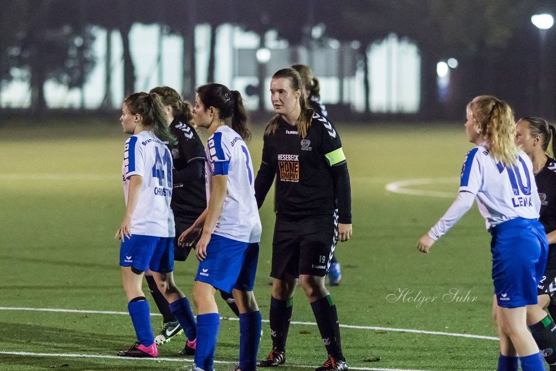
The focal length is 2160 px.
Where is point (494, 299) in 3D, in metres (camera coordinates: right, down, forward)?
(1.13, 0.60, 11.30)

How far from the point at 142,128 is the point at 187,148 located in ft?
4.05

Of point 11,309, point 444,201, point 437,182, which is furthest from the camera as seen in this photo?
point 437,182

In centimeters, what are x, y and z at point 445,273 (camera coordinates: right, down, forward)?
(169, 89, 2181)

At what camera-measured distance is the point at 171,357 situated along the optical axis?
14169 millimetres

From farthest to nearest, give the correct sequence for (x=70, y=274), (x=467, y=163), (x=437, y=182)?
(x=437, y=182), (x=70, y=274), (x=467, y=163)

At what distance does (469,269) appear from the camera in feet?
73.5

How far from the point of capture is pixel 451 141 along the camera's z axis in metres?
74.9

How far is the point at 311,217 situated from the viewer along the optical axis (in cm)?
1334

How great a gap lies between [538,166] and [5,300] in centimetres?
740

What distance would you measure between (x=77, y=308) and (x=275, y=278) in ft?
15.3

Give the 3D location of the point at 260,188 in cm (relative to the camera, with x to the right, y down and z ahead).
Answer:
(-11, 2, 1381)

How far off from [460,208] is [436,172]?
121 ft

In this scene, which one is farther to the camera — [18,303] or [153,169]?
[18,303]

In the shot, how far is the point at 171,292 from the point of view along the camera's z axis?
14582 mm

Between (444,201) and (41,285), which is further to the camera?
(444,201)

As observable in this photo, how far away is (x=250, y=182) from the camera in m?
12.4

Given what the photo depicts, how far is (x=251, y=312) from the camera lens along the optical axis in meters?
12.6

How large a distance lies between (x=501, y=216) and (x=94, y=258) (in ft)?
43.8

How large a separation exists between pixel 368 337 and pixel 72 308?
128 inches

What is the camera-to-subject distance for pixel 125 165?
44.8ft

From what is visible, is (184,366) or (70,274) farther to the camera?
(70,274)

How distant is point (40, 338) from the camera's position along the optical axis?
15.3 m
